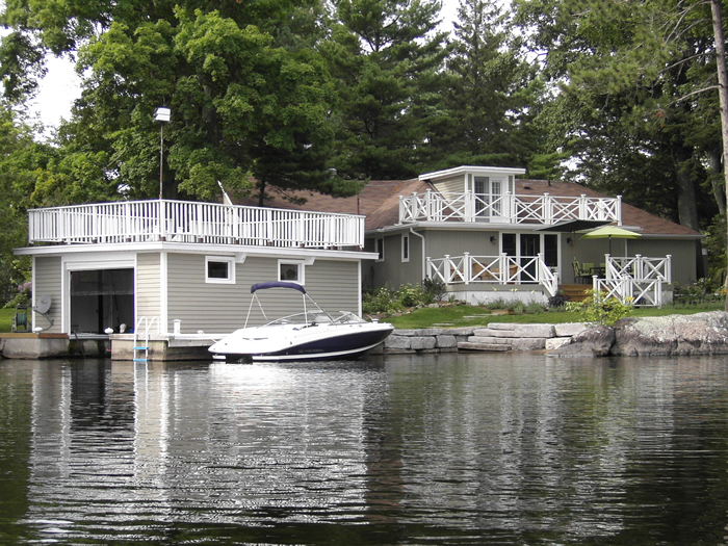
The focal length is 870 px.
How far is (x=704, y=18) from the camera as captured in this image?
104 feet

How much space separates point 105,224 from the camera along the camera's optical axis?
26328 mm

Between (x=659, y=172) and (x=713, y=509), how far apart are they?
40.3 meters

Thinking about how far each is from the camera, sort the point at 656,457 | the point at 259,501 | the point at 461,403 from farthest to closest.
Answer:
the point at 461,403 → the point at 656,457 → the point at 259,501

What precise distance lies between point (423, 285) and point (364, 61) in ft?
55.3

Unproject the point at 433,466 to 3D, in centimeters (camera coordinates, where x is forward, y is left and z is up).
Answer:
(866, -68, -191)

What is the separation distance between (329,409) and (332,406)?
40cm

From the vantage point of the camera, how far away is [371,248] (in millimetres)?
38656

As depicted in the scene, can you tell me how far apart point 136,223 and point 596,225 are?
18268 mm

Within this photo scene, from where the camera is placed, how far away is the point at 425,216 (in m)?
35.1

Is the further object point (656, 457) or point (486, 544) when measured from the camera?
point (656, 457)

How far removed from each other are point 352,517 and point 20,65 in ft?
98.1

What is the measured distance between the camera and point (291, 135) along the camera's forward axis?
30.5 meters

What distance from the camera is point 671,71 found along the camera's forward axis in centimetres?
4103

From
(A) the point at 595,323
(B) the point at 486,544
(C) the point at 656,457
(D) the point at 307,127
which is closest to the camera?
(B) the point at 486,544

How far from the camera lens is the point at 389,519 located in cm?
667

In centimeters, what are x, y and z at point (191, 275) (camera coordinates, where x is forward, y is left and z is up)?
(2617, 515, -6)

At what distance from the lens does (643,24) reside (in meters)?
29.6

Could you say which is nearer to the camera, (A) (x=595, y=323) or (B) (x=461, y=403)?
(B) (x=461, y=403)

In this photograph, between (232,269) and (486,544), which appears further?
(232,269)

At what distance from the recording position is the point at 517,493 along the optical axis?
7.49m

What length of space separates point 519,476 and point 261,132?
83.9ft

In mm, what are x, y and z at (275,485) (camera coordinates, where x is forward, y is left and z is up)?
(7855, 799, -1905)
